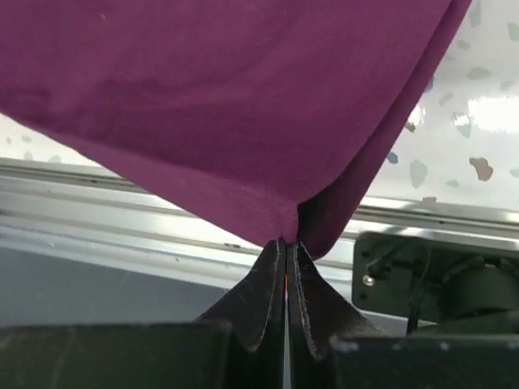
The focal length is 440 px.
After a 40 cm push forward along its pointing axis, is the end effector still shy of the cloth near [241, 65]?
no

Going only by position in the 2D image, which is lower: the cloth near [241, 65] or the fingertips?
the fingertips

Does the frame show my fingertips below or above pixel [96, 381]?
above

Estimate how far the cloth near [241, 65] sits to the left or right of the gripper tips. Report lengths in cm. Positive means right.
-3.3

